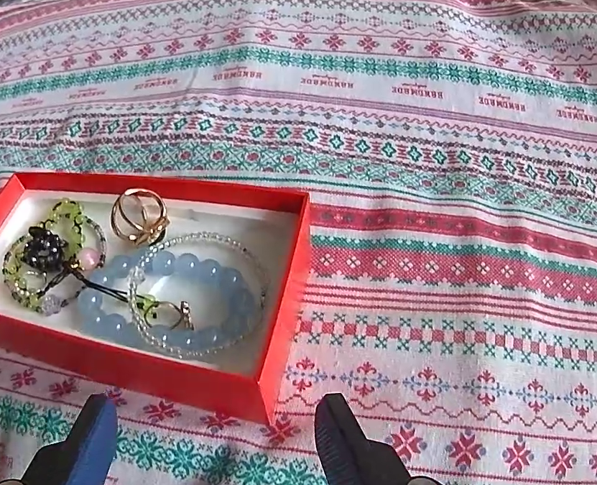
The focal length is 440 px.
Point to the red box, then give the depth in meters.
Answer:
(116,361), 0.165 meters

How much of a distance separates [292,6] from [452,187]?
233mm

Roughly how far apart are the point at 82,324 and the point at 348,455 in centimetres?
14.8

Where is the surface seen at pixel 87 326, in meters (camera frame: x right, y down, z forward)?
(-0.095, 0.037, 0.181)

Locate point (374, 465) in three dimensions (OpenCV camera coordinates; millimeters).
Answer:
(17, 45, 82)

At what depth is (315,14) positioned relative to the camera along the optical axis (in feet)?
1.21

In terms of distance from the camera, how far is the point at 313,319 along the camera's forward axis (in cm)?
22.5

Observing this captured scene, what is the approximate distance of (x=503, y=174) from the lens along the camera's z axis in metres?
0.28

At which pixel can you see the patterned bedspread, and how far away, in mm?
(520, 210), 255 mm

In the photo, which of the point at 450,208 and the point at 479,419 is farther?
the point at 450,208

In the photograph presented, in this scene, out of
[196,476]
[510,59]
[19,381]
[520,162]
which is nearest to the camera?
[196,476]

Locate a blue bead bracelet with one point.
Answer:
(159,303)

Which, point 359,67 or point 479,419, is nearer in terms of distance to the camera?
point 479,419

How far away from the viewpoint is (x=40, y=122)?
320 millimetres

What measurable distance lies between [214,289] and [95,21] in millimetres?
373

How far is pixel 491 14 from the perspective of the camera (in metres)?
0.36

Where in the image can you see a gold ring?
[139, 217]

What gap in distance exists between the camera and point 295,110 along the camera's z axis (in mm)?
319

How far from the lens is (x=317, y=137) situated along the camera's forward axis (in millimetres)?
298

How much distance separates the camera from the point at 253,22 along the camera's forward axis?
36.1 centimetres

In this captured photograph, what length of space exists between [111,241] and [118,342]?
0.06 metres

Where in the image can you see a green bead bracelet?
(48, 253)
